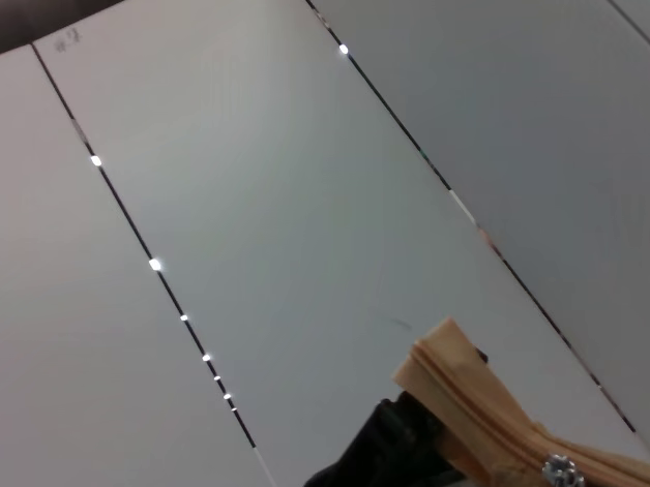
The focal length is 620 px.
Checking: how far is pixel (575, 46) from my camera right now?
Answer:
approximately 577 millimetres
Are the camera and pixel (527, 249) separated by more than 400 millimetres? Answer yes or no.
Answer:
yes
Distance from pixel (338, 128) to pixel (617, 186)?
Answer:
approximately 442 millimetres
Could you work out the distance between pixel (573, 141) and pixel (377, 271)?
Answer:
approximately 325 millimetres
Can you tell how far pixel (338, 128) is from the camera?
Answer:
approximately 954 millimetres
Pixel (190, 419): less than 400 millimetres from camera? Answer yes or no.
Answer:
no
From where this photo was taken, how far away is pixel (573, 141)?
Answer:
approximately 645 millimetres
